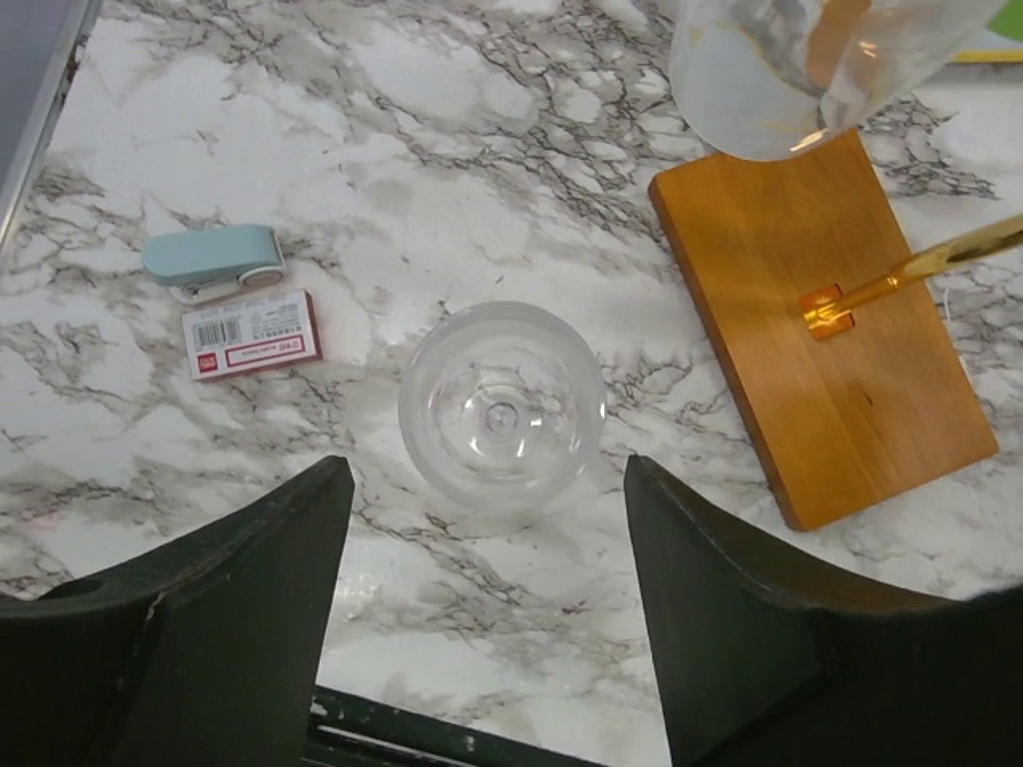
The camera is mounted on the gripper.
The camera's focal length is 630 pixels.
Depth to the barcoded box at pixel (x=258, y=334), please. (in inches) 13.3
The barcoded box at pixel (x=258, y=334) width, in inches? 1.5
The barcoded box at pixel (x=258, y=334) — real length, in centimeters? 7.0
